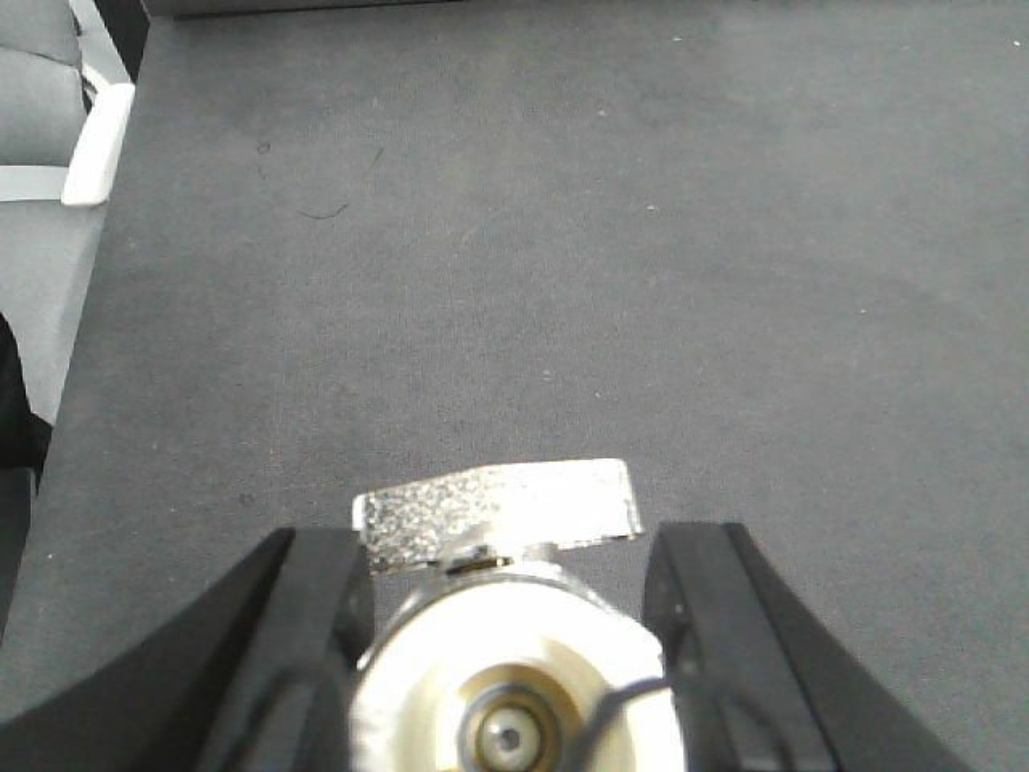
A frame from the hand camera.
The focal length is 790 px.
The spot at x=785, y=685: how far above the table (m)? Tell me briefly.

Relative to the table, the height of the spot at x=785, y=685 is 0.383 meters.

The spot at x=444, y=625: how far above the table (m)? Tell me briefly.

The spot at x=444, y=625 is 0.359 meters above the table.

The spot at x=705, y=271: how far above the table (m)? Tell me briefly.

Measured up from the table, the spot at x=705, y=271 is at 0.000 meters.

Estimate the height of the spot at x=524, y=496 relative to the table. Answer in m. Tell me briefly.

Measured up from the table, the spot at x=524, y=496 is at 0.345 meters.

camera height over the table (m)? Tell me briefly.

The lens's height over the table is 0.468 meters.

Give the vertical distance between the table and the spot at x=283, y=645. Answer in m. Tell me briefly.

Measured up from the table, the spot at x=283, y=645 is at 0.377 meters.

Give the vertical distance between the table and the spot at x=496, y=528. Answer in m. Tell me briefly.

Measured up from the table, the spot at x=496, y=528 is at 0.347 meters.

